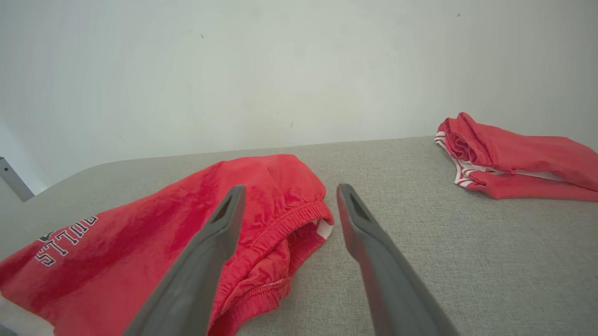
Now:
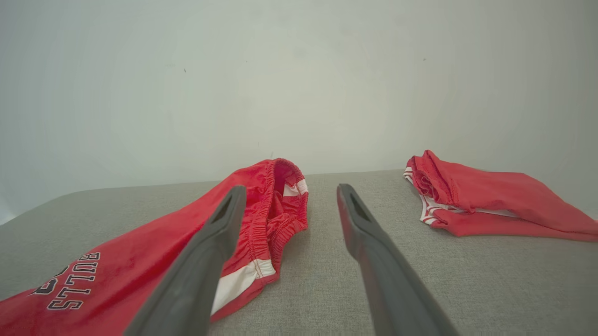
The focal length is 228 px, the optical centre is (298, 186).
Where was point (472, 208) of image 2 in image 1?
[513, 169]
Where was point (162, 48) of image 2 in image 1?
[179, 13]
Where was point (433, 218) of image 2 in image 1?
[469, 180]
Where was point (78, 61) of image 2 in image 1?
[97, 32]
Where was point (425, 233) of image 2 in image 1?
[460, 195]
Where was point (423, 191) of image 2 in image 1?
[457, 154]
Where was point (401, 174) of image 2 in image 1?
[431, 139]
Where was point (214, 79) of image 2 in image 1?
[233, 44]
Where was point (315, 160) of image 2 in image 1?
[336, 130]
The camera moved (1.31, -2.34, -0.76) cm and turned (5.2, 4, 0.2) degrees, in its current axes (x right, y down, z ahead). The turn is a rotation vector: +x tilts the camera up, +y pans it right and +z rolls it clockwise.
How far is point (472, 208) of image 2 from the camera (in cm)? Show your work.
Match in image 1: (513, 169)
Lens distortion: too large to triangulate
Depth: about 27.8 cm
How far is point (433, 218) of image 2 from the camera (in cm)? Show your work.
Match in image 1: (469, 180)
Lens distortion: small
Corrected for the turn = (469, 180) rotated by (-5.2, -4, -0.2) degrees = (446, 200)
Shift in y = 200 - 218 = -18 px
Pixels from centre = 200 - 186 = 14 px
Depth = (focal length * move down - pixels from centre * move ahead) / shift = (228 * (-2.34) - 14 * (-0.76)) / (-18) = (-533.52 - (-10.64)) / (-18) = -522.88 / (-18) = 29.0 cm
